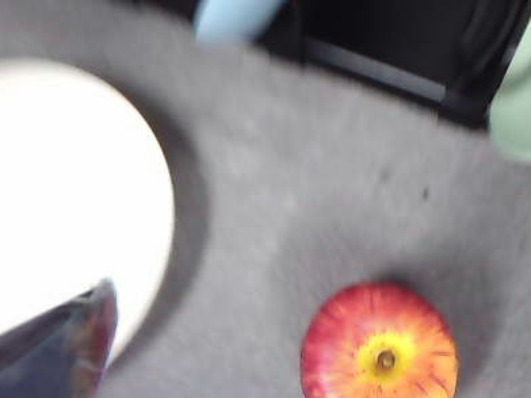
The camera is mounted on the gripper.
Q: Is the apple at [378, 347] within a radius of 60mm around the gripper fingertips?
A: no
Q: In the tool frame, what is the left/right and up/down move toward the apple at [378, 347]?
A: 21mm to the right, then 85mm down
